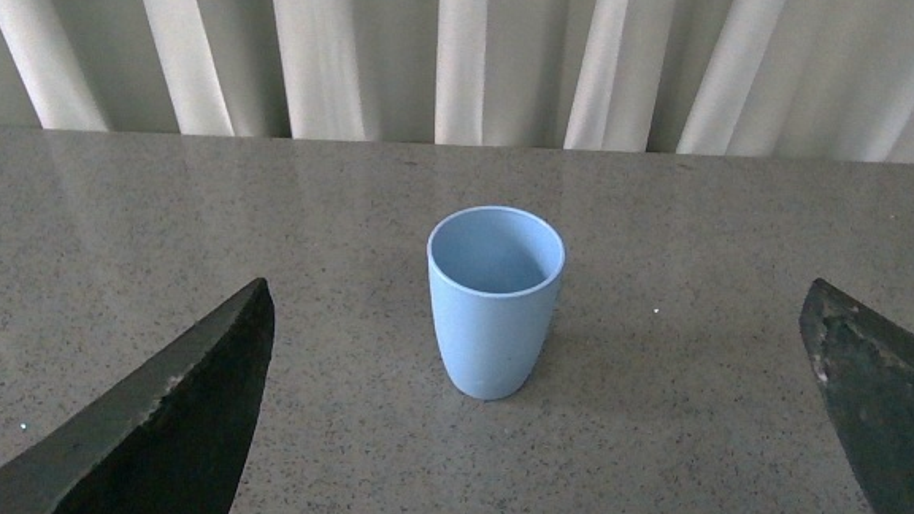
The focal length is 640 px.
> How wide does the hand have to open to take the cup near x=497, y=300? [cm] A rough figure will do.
roughly 7 cm
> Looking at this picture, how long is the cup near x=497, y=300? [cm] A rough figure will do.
Approximately 12 cm.
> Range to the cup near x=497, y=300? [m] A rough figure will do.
I'd say 0.33 m.
